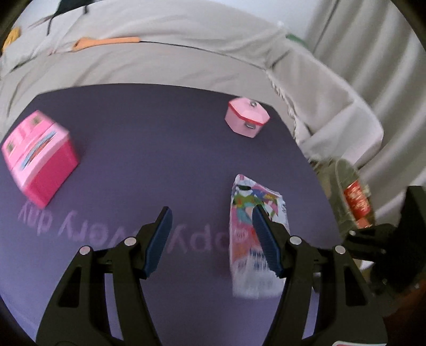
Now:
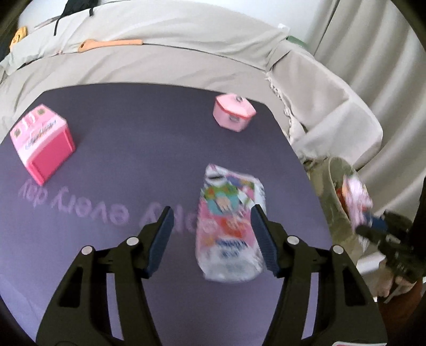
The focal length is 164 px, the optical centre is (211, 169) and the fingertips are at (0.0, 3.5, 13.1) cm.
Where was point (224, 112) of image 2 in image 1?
[239, 118]
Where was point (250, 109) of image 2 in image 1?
[264, 114]
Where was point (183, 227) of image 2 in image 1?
[213, 246]
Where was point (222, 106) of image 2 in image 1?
[238, 112]
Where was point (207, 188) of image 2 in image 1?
[237, 197]
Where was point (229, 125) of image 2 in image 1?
[243, 131]
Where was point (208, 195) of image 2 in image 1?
[238, 204]
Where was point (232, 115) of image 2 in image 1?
[249, 121]
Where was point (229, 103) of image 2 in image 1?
[243, 108]
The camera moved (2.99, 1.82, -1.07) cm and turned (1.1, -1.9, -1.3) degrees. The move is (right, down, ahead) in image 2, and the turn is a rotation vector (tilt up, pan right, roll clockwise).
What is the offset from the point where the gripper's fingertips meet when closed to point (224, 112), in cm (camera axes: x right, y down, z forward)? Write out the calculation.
Match in image 1: (239, 118)
Lens distortion: small
Without the rotation = (239, 118) rotated by (-1.1, 1.9, 1.3) degrees = (246, 122)
Disparity in x = 246 - 224 = 22 px
Pixels from centre = 246 - 211 = 35 px
Depth = (focal length * move right - pixels from centre * move ahead) / disparity = (164 * 2.99 - 35 * (-1.07)) / 22 = (490.36 - (-37.45)) / 22 = 527.81 / 22 = 24.0 cm
Right of the camera: about 1.9 cm
Down from the camera: about -8.8 cm
Offset = (right, down, depth) - fingertips = (1.9, -8.8, 24.0) - (0.0, 3.5, 13.1) = (1.9, -12.3, 10.9) cm
Would closing now pinch that exact spot? no
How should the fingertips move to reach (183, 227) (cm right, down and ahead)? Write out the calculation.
Match in image 1: (213, 246)
Lens distortion: small
Without the rotation = (213, 246) rotated by (-1.1, 1.9, 1.3) degrees = (217, 250)
Disparity in x = 217 - 183 = 34 px
Pixels from centre = 217 - 211 = 6 px
Depth = (focal length * move right - pixels from centre * move ahead) / disparity = (164 * 2.99 - 6 * (-1.07)) / 34 = (490.36 - (-6.42)) / 34 = 496.78 / 34 = 14.6 cm
Right of the camera: about -2.6 cm
Down from the camera: about 5.4 cm
Offset = (right, down, depth) - fingertips = (-2.6, 5.4, 14.6) - (0.0, 3.5, 13.1) = (-2.6, 1.9, 1.5) cm
Would closing now pinch that exact spot? no
